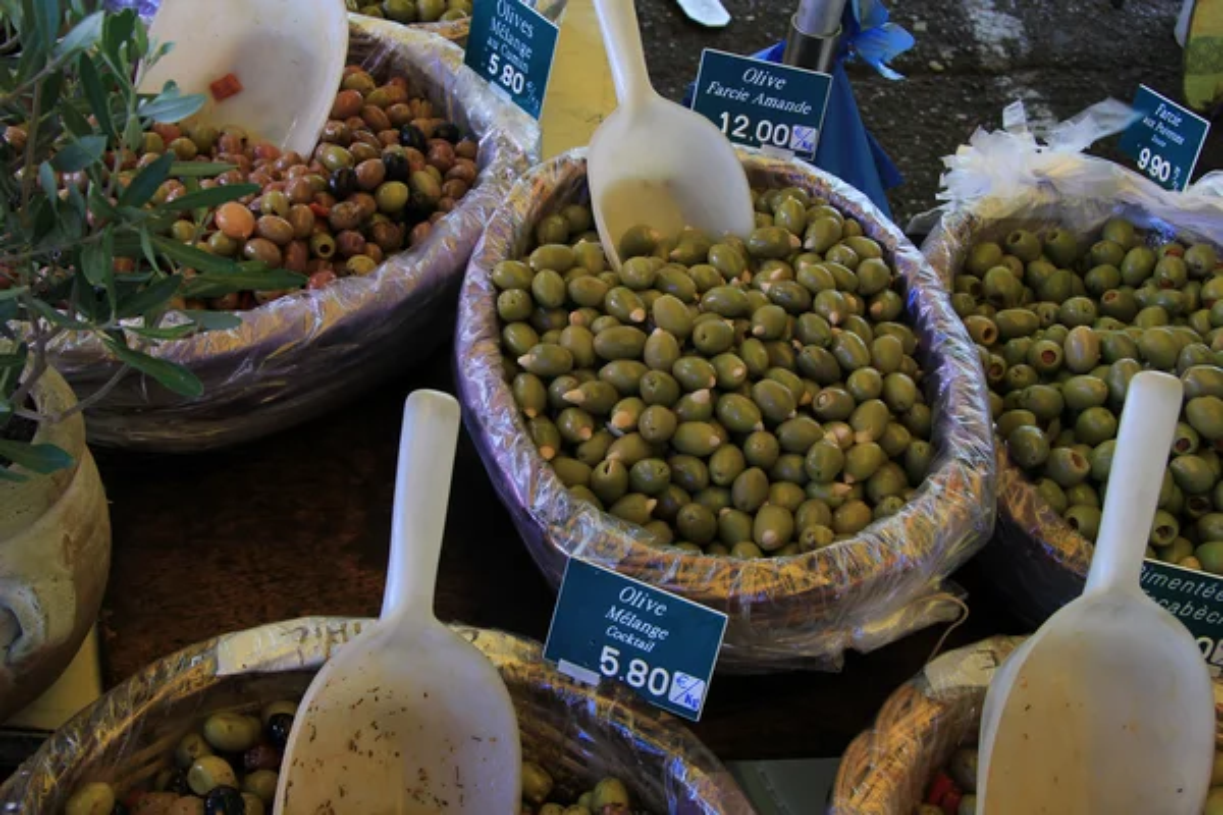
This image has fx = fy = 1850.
Query: Can you estimate how wide the wicker basket of olives at <732, 412> actually is? No need to be exact. Don't use digits.
Result: three hundred twenty millimetres
Query: How far back from the lens is the wicker basket of olives at <732, 412>? No need to be exact. Don't use digits.
Result: one thousand nineteen millimetres
